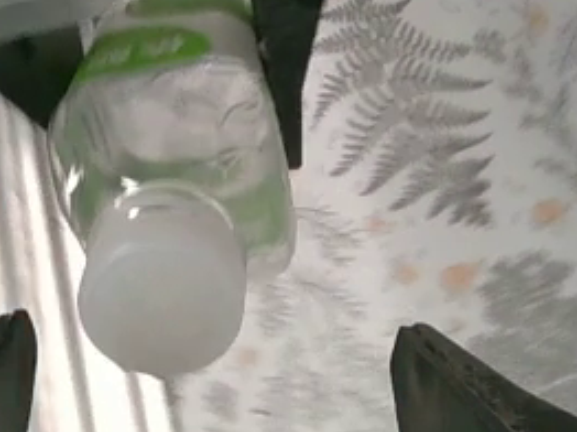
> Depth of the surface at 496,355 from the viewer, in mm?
Looks like 458 mm.
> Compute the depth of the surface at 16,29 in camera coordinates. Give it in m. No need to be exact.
The camera is 0.13 m from the surface at 16,29.
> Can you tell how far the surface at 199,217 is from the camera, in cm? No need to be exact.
17 cm, roughly.
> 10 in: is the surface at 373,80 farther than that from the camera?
yes
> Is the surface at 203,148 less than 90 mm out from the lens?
no
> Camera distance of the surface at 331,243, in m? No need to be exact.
I'd estimate 0.48 m.
